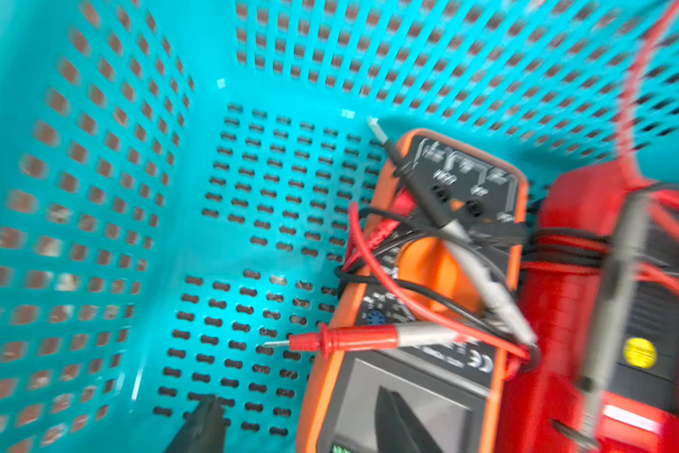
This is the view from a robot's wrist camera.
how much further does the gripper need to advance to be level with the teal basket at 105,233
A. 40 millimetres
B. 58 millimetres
B.
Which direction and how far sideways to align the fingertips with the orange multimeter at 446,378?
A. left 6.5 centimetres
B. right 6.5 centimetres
B.
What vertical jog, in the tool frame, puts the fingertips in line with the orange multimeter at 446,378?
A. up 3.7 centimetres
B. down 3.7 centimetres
B.
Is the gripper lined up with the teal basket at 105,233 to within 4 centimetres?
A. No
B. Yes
A.
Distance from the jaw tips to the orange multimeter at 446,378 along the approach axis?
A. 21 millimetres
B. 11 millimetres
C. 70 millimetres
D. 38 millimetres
D.
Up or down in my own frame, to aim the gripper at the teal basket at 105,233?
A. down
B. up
B.
